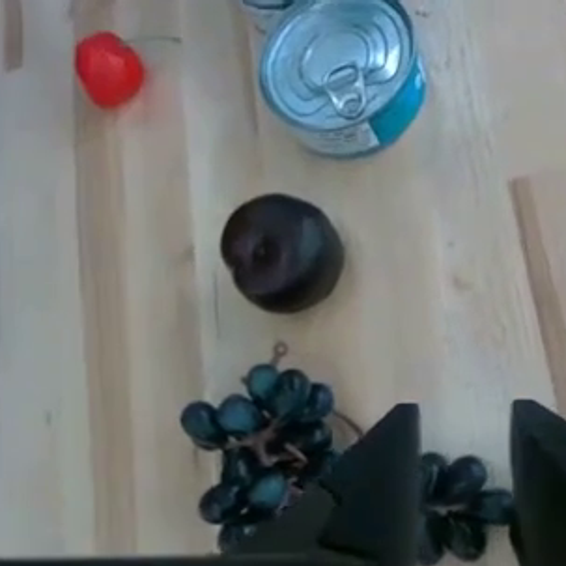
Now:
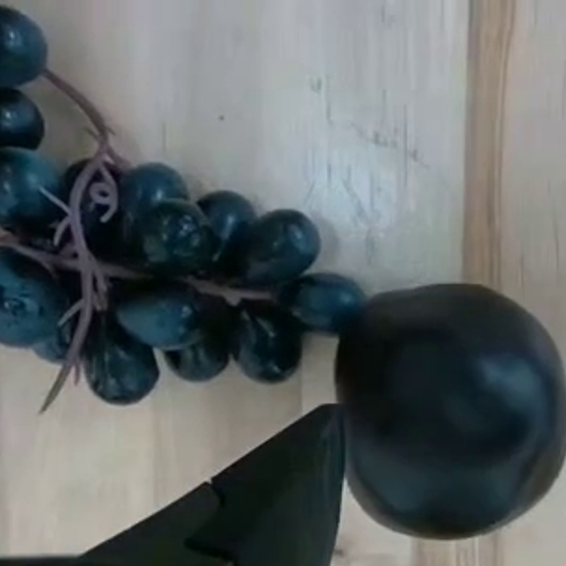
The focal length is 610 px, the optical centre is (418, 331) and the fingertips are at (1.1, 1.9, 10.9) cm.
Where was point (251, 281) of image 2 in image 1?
[451, 499]
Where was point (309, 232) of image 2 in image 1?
[481, 466]
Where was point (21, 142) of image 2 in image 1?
[324, 446]
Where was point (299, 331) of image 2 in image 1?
[483, 524]
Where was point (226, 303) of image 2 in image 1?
[439, 515]
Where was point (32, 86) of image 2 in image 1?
[327, 418]
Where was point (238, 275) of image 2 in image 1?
[443, 497]
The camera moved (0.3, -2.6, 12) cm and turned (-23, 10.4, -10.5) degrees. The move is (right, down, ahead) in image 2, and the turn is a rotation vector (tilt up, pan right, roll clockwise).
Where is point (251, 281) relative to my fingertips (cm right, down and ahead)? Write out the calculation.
Match in image 1: (451, 499)
Lens distortion: small
Without the rotation = (451, 499) rotated by (23, -10.4, 10.5) degrees = (331, 244)
Parallax in x = 331 − 251 = 80 px
Pixels from centre = 331 − 418 = -87 px
Depth = (focal length × move right − pixels from centre × move ahead) ÷ parallax = (610 × 0.3 − (-87) × 12) ÷ 80 = (183 − (-1044)) ÷ 80 = 1227 ÷ 80 = 15.3 cm
Right of the camera = (x − centre x) × depth ÷ focal length = (251 − 418) × 15.3 ÷ 610 = -4.2 cm
Down from the camera = (y − centre y) × depth ÷ focal length = (281 − 331) × 15.3 ÷ 610 = -1.3 cm
From the fingertips = (right, down, depth) − fingertips = (-4.2, -1.3, 15.3) − (1.1, 1.9, 10.9) = (-5.3, -3.2, 4.4) cm
If I closed now, would that point be between the fingertips? no
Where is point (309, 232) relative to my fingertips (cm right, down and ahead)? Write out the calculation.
Match in image 1: (481, 466)
Lens distortion: small
Without the rotation = (481, 466) rotated by (23, -10.4, 10.5) degrees = (366, 217)
Parallax in x = 366 − 309 = 57 px
Pixels from centre = 366 − 418 = -52 px
Depth = (focal length × move right − pixels from centre × move ahead) ÷ parallax = (610 × 0.3 − (-52) × 12) ÷ 57 = (183 − (-624)) ÷ 57 = 807 ÷ 57 = 14.2 cm
Right of the camera = (x − centre x) × depth ÷ focal length = (309 − 418) × 14.2 ÷ 610 = -2.5 cm
Down from the camera = (y − centre y) × depth ÷ focal length = (232 − 331) × 14.2 ÷ 610 = -2.3 cm
From the fingertips = (right, down, depth) − fingertips = (-2.5, -2.3, 14.2) − (1.1, 1.9, 10.9) = (-3.6, -4.2, 3.3) cm
If I closed now, would that point be between the fingertips? no
